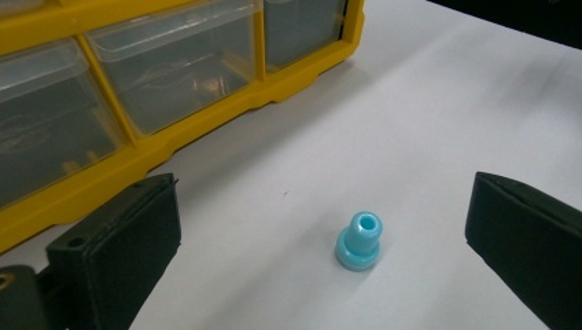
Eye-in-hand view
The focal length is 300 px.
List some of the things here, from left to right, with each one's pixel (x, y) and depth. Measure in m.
yellow drawer organizer: [95, 95], 0.175 m
light blue plastic piece: [357, 248], 0.172 m

